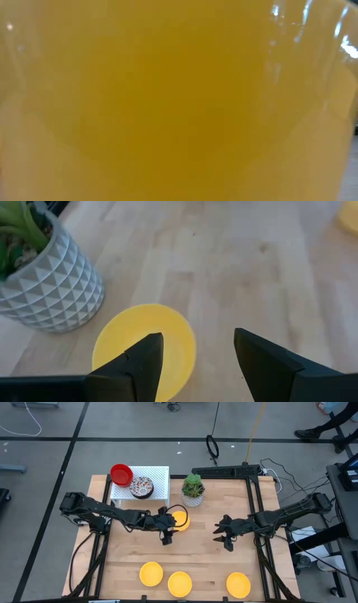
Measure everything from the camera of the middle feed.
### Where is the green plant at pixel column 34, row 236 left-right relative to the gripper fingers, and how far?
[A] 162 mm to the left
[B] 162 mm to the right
A

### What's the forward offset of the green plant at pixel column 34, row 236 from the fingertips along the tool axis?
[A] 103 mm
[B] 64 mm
A

